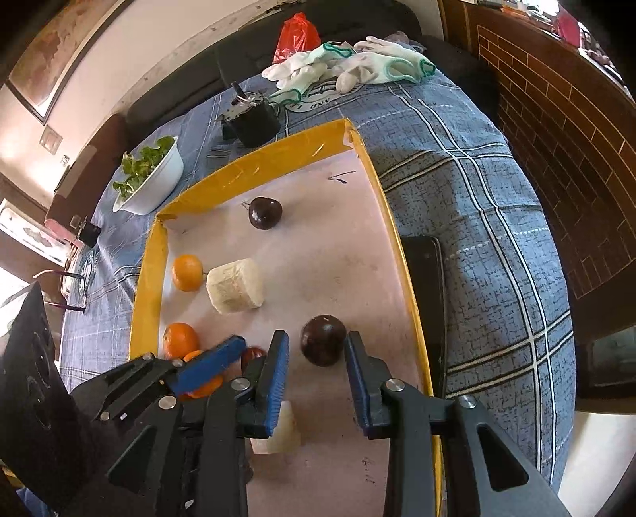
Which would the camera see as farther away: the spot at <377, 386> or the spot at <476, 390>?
the spot at <476, 390>
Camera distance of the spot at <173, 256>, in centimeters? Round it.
25 cm
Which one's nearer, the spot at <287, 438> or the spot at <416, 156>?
the spot at <287, 438>
